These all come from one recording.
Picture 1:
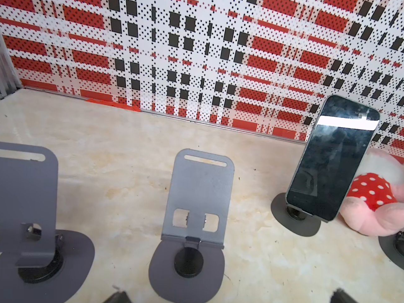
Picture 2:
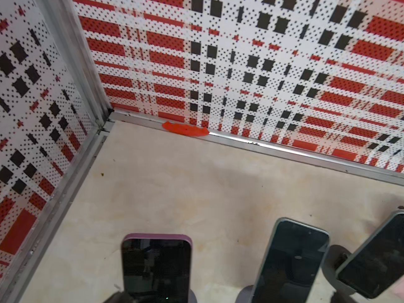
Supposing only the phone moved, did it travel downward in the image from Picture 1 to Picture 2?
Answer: Yes
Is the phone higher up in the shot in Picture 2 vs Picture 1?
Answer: No
